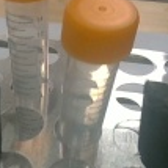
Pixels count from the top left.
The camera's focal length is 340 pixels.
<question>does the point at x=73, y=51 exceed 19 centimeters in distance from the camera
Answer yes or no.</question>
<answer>No.</answer>
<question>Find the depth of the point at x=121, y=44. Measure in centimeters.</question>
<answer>It's roughly 9.7 centimeters from the lens.</answer>
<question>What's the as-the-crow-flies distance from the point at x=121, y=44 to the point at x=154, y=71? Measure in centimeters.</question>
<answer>Around 7.5 centimeters, point to point.</answer>
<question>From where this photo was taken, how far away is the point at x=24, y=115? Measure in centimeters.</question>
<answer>13.9 centimeters from the camera.</answer>
